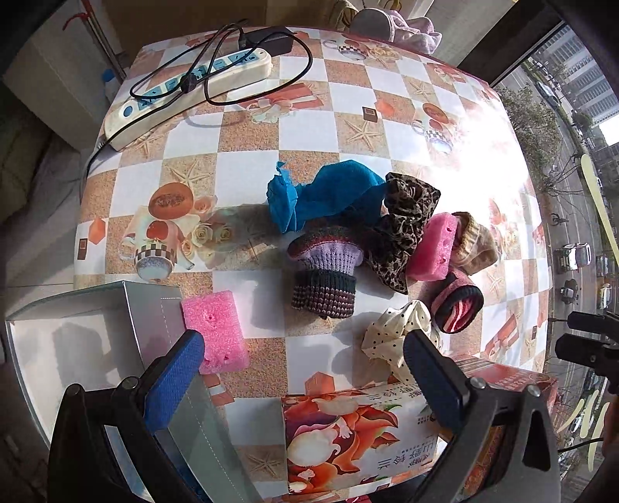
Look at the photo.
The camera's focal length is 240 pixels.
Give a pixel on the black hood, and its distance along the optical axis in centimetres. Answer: No black hood in this image.
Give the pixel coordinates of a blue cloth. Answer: (x=325, y=194)
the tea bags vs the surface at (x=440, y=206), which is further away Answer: No tea bags visible.
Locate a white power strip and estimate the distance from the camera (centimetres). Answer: (x=190, y=97), 20.3 cm
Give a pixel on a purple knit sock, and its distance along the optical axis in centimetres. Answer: (x=329, y=271), 17.8 cm
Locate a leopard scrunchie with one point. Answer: (x=406, y=224)
